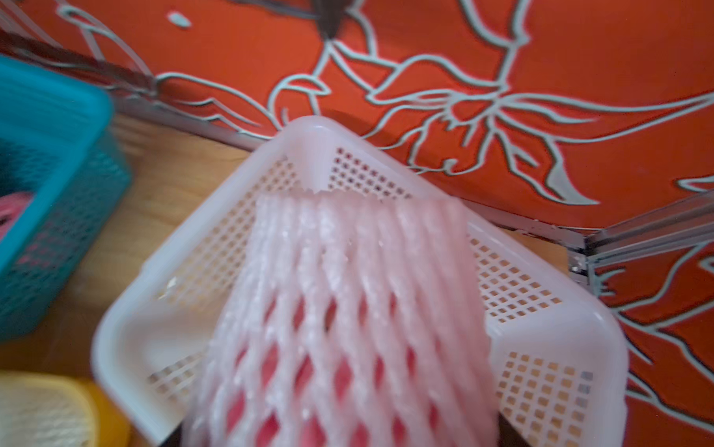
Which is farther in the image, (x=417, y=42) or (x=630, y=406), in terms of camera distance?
(x=630, y=406)

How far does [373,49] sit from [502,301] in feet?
0.874

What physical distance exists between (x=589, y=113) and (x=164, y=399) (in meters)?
0.403

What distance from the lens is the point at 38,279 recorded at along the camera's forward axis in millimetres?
241

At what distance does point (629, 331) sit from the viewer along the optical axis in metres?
0.355

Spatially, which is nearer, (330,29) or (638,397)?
(330,29)

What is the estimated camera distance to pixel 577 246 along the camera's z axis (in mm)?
396

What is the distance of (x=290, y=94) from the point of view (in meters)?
0.309

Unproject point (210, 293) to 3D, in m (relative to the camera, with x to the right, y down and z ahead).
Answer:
(-0.145, 0.064, 0.258)

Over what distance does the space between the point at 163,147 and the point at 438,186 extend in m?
0.390

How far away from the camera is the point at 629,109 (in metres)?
0.232

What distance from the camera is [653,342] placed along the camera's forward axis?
1.082ft

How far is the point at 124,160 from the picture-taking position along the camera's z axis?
0.990ft

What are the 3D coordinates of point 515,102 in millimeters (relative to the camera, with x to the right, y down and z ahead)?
(148, -105, 252)

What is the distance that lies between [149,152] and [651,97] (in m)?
0.534

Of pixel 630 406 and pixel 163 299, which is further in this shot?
pixel 630 406

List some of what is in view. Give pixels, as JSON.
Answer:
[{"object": "netted apple", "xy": [343, 314]}]

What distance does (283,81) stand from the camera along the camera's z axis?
29.7 cm
